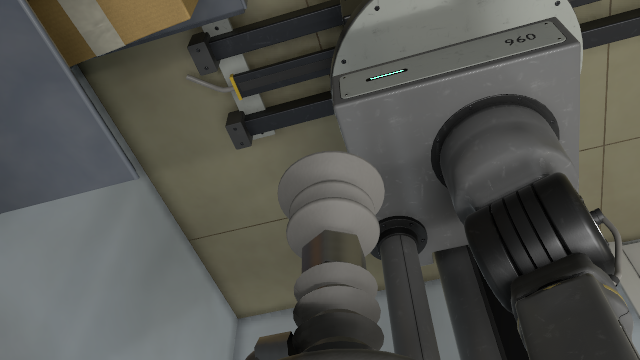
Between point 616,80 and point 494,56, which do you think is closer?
point 494,56

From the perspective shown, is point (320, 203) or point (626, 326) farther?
point (626, 326)

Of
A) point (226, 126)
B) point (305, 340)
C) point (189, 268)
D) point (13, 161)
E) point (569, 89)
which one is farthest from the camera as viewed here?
point (189, 268)

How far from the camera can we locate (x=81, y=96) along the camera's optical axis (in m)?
0.54

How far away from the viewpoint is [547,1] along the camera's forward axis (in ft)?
2.77

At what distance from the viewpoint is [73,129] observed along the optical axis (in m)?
0.56

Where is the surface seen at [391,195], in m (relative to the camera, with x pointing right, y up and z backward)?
(0.098, -0.021, -0.732)

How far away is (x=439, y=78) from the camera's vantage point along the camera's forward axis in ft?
2.05

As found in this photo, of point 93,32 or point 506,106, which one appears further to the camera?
point 93,32

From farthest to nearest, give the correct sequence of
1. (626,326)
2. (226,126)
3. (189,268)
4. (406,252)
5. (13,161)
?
(189,268) → (226,126) → (406,252) → (13,161) → (626,326)

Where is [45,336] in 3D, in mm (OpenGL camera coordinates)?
(-460, -262, -894)

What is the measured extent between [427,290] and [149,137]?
0.91 m

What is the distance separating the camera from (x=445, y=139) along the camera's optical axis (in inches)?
26.26

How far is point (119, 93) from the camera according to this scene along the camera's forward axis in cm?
121.9

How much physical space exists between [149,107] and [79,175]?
674 millimetres

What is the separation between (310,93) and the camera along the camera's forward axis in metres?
1.23

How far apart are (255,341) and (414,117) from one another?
1.19 meters

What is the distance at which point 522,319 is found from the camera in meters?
0.44

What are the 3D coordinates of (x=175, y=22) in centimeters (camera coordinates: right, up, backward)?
(-20.0, 21.7, -73.7)

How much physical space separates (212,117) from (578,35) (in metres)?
0.79

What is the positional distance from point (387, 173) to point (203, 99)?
0.66m

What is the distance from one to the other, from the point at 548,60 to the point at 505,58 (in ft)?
0.16

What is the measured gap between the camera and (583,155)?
134.5 cm
